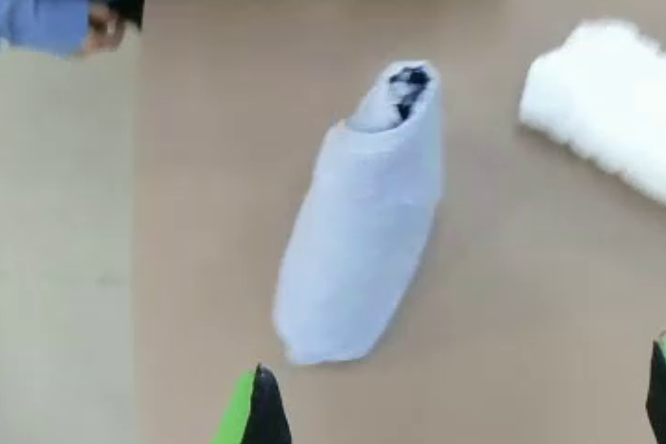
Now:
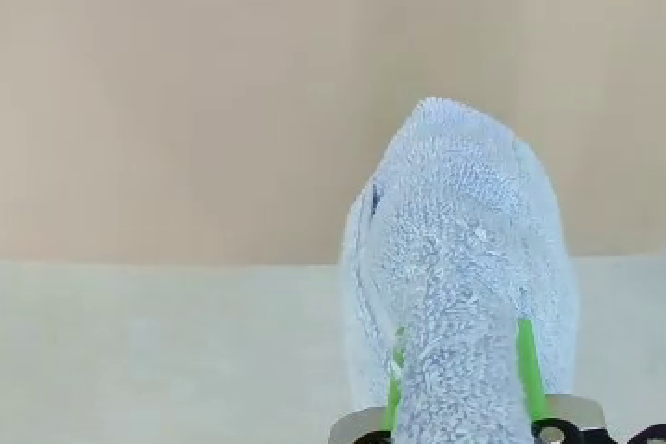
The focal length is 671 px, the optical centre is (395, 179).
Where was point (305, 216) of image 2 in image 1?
out of view
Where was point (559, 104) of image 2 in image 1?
out of view
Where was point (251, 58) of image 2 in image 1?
[532, 357]
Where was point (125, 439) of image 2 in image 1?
out of view
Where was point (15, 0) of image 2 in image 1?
hidden
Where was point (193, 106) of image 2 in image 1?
[480, 391]
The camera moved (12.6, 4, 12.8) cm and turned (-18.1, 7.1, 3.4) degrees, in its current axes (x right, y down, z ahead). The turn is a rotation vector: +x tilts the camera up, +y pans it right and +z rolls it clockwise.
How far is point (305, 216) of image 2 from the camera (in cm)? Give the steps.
In image 1: out of view, so can't triangulate
Estimated depth ≈ 40.6 cm
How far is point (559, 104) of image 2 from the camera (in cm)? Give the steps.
In image 1: out of view, so can't triangulate
Estimated depth ≈ 38.9 cm
